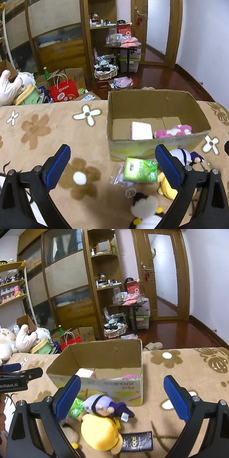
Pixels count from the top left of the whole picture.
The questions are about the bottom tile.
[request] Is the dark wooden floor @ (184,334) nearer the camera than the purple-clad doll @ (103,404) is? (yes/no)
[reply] no
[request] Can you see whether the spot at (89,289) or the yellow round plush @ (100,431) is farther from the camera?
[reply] the spot at (89,289)
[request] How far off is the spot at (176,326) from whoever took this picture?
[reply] 1.59 m
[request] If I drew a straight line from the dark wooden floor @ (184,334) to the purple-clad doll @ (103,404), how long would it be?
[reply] 1.56 m
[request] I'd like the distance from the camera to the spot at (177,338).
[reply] 1.27 m
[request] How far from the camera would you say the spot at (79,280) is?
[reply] 1.12 m
